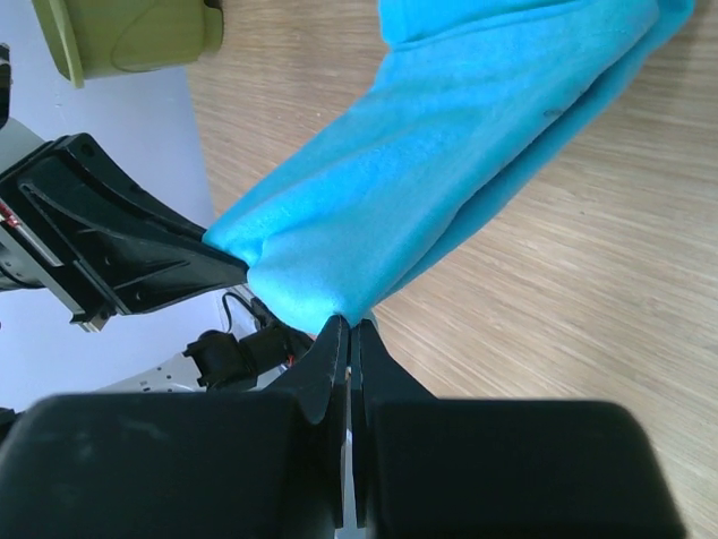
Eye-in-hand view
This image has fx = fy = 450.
Q: Can you tell if the surface at 478,424 is more than 3.1 inches away from the camera? (yes/no)
A: no
Q: Locate the cloth with one point. If it isn't there, say 'N/A'.
A: 471,146
